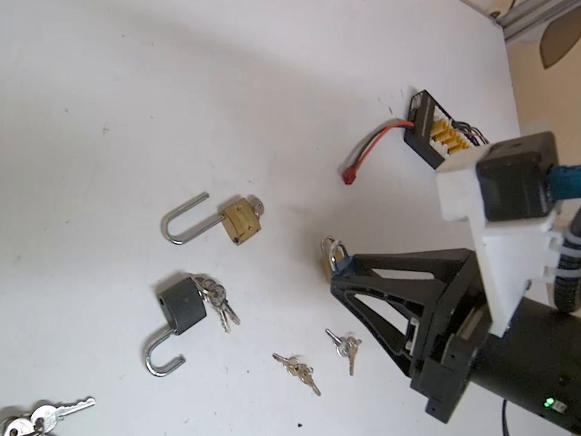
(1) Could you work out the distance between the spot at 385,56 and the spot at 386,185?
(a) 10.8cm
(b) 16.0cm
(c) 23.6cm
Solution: (b) 16.0cm
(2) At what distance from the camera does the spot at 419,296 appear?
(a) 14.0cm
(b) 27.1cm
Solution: (b) 27.1cm
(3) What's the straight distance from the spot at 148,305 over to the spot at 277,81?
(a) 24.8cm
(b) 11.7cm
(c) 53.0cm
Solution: (a) 24.8cm
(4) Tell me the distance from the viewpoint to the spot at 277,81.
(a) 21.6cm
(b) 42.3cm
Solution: (b) 42.3cm
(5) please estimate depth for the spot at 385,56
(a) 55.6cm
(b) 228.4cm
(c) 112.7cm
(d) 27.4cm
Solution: (a) 55.6cm
